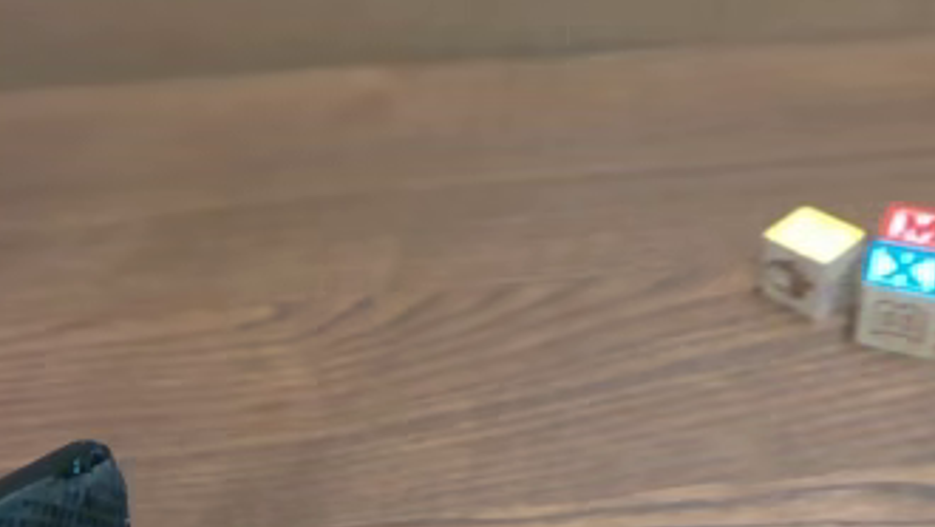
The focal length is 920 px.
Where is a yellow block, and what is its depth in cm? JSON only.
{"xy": [820, 236], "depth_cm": 37.5}
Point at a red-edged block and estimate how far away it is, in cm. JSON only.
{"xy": [913, 225], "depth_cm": 37.9}
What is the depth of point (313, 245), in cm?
42.9
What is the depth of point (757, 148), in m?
0.501
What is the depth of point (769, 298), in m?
0.387
